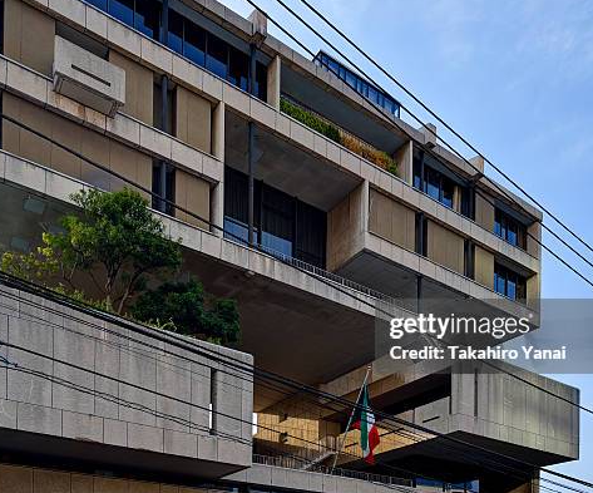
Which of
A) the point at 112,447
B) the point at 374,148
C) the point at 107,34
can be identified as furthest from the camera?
the point at 374,148

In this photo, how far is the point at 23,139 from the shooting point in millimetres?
27418

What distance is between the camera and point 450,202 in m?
42.9

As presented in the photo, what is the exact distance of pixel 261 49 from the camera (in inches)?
1364

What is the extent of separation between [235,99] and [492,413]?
54.8ft

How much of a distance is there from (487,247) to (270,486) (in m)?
17.8

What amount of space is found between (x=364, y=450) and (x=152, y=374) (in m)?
13.3

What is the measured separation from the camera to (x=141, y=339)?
959 inches

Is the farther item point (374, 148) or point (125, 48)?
point (374, 148)

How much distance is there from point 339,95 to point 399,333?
384 inches

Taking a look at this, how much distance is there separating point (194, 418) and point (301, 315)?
1119cm

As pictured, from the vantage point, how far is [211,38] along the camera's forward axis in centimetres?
3347

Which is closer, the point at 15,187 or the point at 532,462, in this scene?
the point at 15,187

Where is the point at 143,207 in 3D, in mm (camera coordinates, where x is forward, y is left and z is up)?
(27153, 4272, 1086)

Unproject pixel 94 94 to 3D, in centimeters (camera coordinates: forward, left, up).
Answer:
(2845, 592, 445)

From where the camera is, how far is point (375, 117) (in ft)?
129

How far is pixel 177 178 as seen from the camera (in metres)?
31.0

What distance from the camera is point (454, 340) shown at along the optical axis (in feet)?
139

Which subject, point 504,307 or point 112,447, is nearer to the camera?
point 112,447

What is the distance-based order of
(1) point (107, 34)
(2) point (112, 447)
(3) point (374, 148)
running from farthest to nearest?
(3) point (374, 148) > (1) point (107, 34) > (2) point (112, 447)

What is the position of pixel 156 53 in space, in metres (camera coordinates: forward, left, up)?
(30.86, 4.47, 6.15)

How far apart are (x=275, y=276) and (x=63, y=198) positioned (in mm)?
8148

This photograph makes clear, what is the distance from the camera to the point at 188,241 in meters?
30.5
